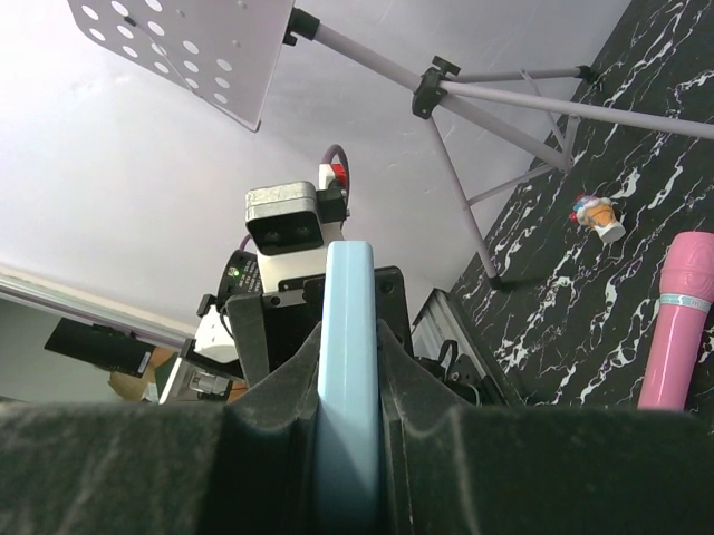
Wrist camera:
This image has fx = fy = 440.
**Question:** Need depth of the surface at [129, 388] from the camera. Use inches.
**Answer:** 116.4

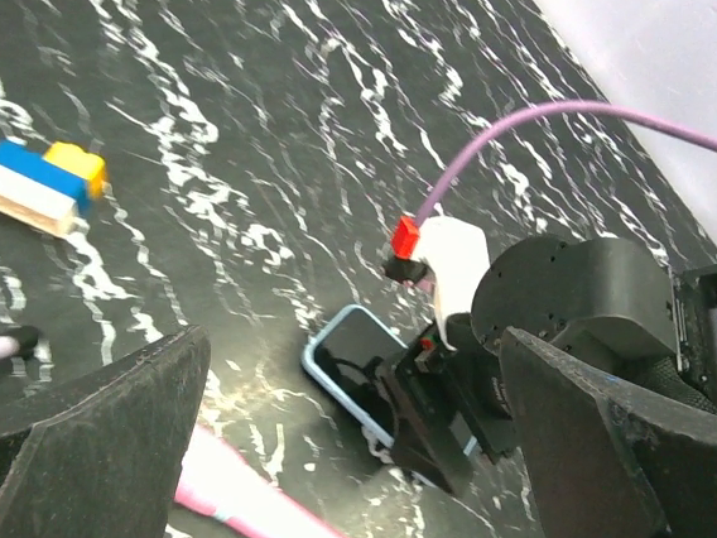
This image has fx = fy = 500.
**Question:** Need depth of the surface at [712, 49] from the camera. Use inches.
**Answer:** 24.4

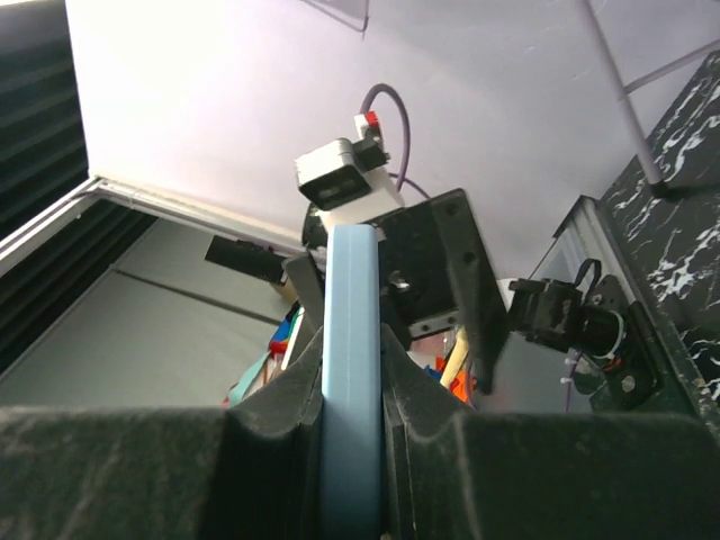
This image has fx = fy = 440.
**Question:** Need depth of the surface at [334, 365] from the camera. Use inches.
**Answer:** 3.5

